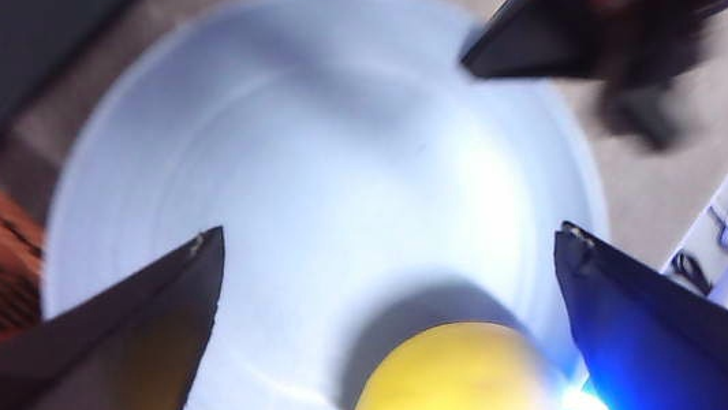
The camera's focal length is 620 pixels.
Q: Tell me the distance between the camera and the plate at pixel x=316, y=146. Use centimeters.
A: 33.4 cm
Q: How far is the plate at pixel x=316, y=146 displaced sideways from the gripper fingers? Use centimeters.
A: left by 4.1 cm
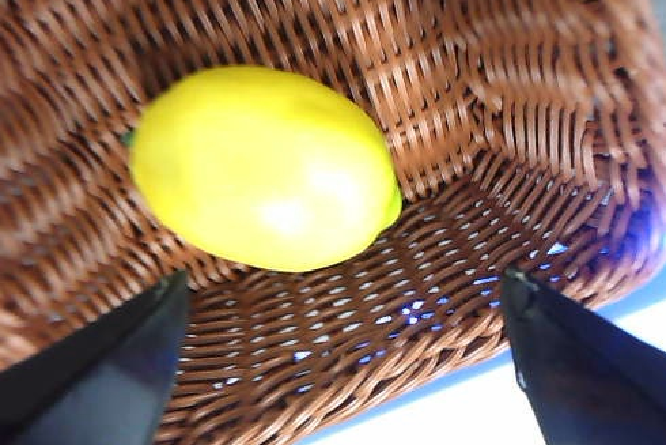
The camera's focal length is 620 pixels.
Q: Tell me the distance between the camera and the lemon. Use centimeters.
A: 16.5 cm
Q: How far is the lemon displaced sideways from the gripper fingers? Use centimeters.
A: left by 2.3 cm
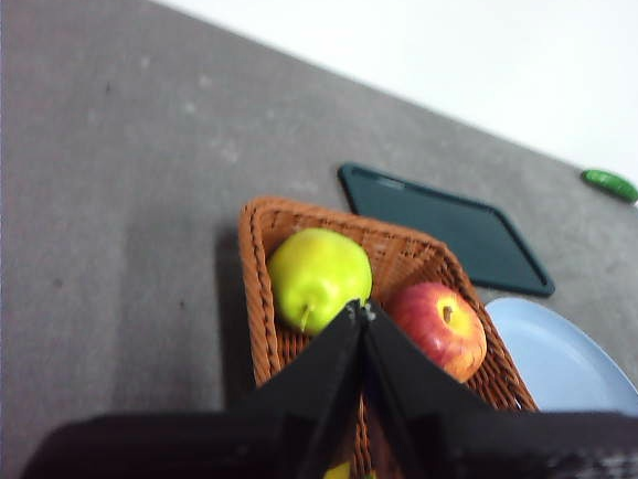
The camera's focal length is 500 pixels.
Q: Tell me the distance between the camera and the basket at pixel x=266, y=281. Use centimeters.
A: 29.3 cm
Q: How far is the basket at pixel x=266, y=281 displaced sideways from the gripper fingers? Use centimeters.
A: left by 5.6 cm
